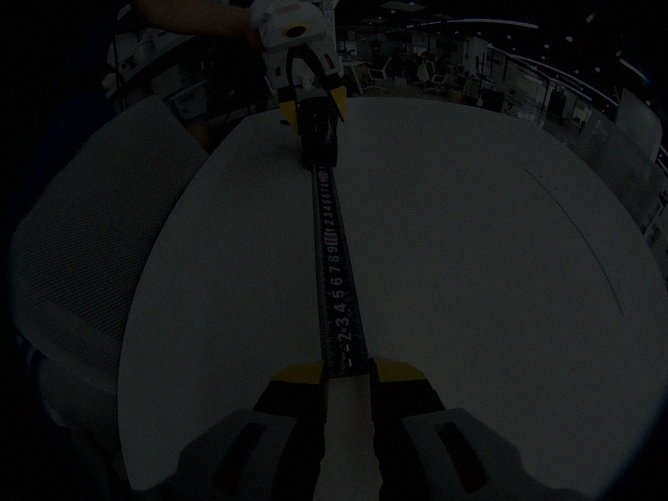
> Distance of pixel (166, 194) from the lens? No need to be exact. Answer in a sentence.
It's roughly 259 mm from the lens.
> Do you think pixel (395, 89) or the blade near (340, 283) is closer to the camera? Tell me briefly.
The blade near (340, 283), it seems.
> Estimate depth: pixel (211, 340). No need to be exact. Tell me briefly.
About 134 mm.
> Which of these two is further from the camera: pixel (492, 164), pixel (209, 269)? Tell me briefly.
Pixel (492, 164), I'd say.
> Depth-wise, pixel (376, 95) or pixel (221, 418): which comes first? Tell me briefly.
Going with pixel (221, 418).
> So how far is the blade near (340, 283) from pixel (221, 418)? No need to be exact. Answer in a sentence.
I'd say 126 mm.
